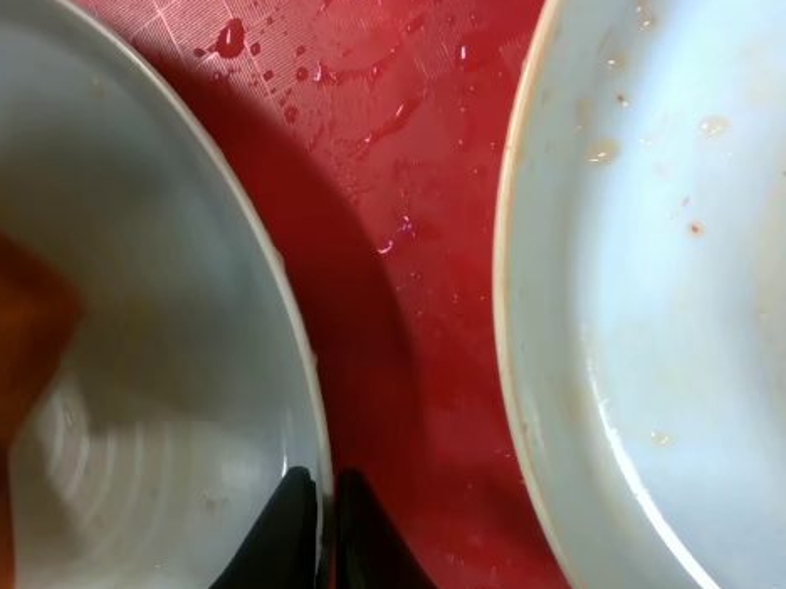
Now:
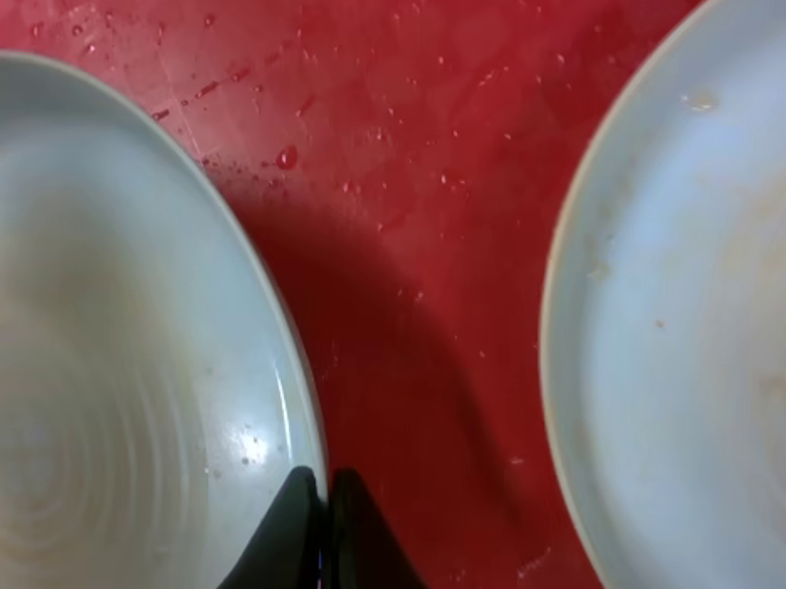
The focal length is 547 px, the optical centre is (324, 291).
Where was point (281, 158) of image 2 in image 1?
[221, 41]
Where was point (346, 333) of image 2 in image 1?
[327, 292]
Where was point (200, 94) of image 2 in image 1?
out of view
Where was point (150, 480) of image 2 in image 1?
[102, 476]
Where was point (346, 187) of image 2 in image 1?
[315, 78]
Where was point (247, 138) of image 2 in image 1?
[172, 14]
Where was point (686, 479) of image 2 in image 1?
out of view
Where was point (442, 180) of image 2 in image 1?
[458, 57]
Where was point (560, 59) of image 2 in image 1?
out of view
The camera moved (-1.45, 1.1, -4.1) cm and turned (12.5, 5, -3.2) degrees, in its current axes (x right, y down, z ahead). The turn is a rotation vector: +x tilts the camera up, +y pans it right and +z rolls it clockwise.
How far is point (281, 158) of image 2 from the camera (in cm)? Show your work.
Match in image 1: (221, 41)
Lens distortion: small
Without the rotation = (221, 41) rotated by (-12.5, -5, 3.2) degrees = (190, 165)
Shift in x = 190 - 281 = -91 px
Pixels from centre = 190 - 324 = -134 px
Depth = (focal length * move right - pixels from centre * move ahead) / shift = (547 * (-1.45) - (-134) * (-4.1)) / (-91) = (-793.15 - 549.4) / (-91) = -1342.55 / (-91) = 14.8 cm
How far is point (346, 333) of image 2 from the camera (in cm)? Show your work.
Match in image 1: (327, 292)
Lens distortion: small
Without the rotation = (327, 292) rotated by (-12.5, -5, 3.2) degrees = (275, 412)
Shift in y = 412 - 333 = 79 px
Pixels from centre = 412 - 291 = 121 px
Depth = (focal length * move down - pixels from centre * move ahead) / shift = (547 * 1.1 - 121 * (-4.1)) / 79 = (601.7 - (-496.1)) / 79 = 1097.8 / 79 = 13.9 cm
